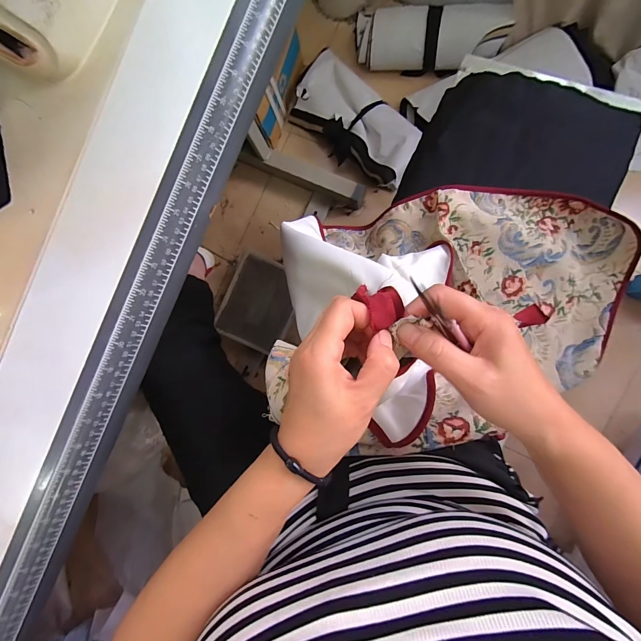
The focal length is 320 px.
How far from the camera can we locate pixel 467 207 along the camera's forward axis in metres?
0.47

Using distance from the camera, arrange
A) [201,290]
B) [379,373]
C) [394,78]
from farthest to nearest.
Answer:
[394,78], [201,290], [379,373]

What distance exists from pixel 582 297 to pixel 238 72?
53.5 centimetres

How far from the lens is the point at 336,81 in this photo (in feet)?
2.90

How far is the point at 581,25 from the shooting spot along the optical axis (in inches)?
31.73

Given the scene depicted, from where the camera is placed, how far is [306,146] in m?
0.99

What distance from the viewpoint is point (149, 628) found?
0.732 feet

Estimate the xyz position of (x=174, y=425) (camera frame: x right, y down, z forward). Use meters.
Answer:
(-0.203, 0.146, 0.451)

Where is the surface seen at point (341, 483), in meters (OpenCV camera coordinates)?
(0.021, 0.161, 0.319)

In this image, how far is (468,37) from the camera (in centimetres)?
81.9

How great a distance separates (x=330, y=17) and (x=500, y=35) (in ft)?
1.61

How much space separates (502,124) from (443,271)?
0.24 metres

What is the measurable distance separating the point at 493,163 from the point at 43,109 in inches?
22.03

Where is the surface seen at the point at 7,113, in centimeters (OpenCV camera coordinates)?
(-28.8, -19.1, 29.8)

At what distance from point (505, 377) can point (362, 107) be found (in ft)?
3.00

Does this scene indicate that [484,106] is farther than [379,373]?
Yes

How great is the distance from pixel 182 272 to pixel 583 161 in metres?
0.59

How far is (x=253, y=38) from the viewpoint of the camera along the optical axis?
277mm

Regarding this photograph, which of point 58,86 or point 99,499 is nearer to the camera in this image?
point 58,86

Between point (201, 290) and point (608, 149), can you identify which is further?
point (201, 290)

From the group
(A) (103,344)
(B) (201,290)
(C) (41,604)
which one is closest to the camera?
(A) (103,344)

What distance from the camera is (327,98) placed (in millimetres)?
886

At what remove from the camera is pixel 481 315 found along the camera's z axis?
0.20m
